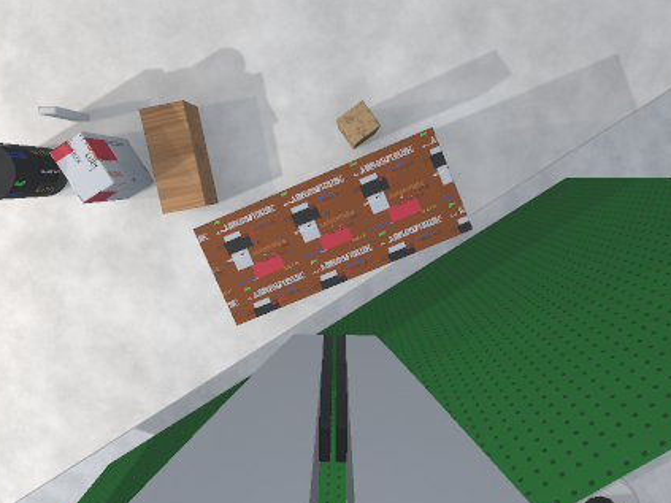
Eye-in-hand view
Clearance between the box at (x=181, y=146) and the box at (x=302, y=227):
17 millimeters
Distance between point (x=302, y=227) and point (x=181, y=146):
149 millimeters
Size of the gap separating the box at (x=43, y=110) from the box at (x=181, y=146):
71 millimeters
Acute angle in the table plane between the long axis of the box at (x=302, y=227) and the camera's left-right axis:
23 deg
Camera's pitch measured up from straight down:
10 deg
